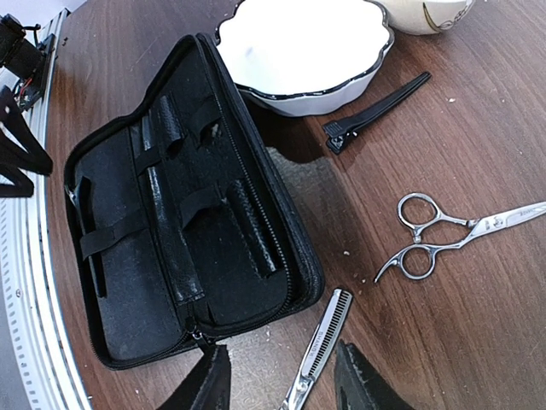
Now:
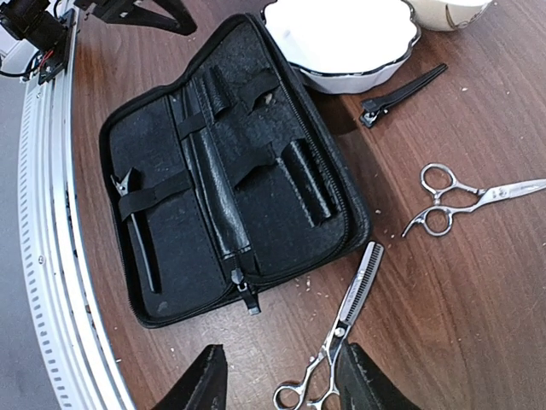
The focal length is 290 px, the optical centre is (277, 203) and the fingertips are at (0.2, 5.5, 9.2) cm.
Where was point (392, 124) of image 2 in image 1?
[364, 148]
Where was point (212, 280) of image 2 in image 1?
[168, 326]
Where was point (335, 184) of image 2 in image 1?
[279, 233]
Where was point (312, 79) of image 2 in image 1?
[267, 103]
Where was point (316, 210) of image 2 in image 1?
[261, 262]
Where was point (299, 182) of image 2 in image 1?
[244, 227]
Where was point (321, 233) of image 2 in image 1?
[268, 288]
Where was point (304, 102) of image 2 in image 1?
[247, 133]
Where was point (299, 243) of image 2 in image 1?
[247, 296]
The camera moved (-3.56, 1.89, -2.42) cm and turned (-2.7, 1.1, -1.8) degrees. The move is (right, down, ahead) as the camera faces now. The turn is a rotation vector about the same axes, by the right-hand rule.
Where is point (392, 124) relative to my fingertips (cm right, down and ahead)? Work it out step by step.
In image 1: (364, 148)
Lens distortion: too large to triangulate
Estimated depth ≈ 22.6 cm
Right of the camera ≈ 9.7 cm
Down from the camera ≈ -6.7 cm
Offset = (right, down, depth) - fingertips = (9.7, -6.7, 22.6) - (0.2, 5.5, 9.2) = (9.5, -12.2, 13.4) cm
Between the fingers? no
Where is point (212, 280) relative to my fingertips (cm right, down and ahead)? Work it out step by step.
In image 1: (168, 326)
Lens distortion: too large to triangulate
Estimated depth ≈ 21.6 cm
Right of the camera ≈ -5.0 cm
Down from the camera ≈ 6.0 cm
Offset = (right, down, depth) - fingertips = (-5.0, 6.0, 21.6) - (0.2, 5.5, 9.2) = (-5.2, 0.5, 12.4) cm
Between the fingers? no
